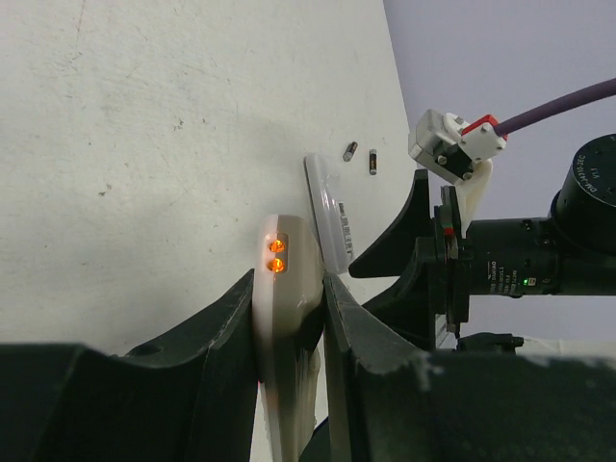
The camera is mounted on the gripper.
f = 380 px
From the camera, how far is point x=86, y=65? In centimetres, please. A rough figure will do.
Estimated at 22 centimetres.

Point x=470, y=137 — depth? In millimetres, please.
About 211 millimetres from the camera.

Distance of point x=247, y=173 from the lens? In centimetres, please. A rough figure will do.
Maybe 32 centimetres.

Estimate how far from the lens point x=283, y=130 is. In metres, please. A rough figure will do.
It's 0.38 metres away.

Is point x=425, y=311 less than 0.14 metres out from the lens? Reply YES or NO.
NO.

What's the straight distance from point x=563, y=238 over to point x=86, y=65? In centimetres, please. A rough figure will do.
Straight line: 31 centimetres.

